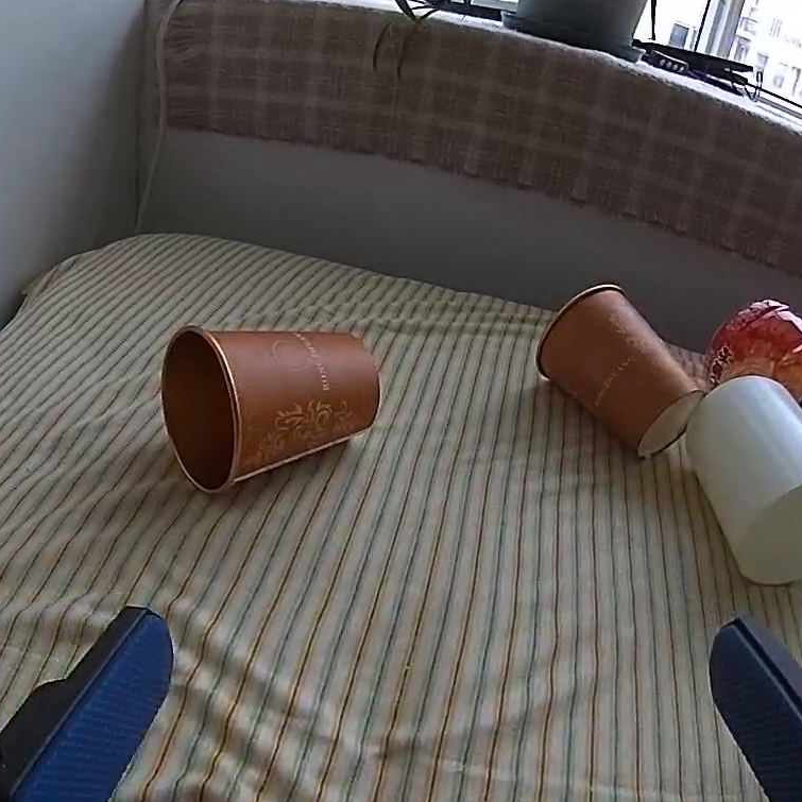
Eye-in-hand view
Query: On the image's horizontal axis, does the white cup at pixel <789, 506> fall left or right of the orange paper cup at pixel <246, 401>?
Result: Right.
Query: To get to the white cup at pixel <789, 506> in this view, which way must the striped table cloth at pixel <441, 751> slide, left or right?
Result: Right.
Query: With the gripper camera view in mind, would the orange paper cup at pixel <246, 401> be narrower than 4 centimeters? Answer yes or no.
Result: No.
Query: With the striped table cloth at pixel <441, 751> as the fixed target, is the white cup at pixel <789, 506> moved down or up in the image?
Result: Down.
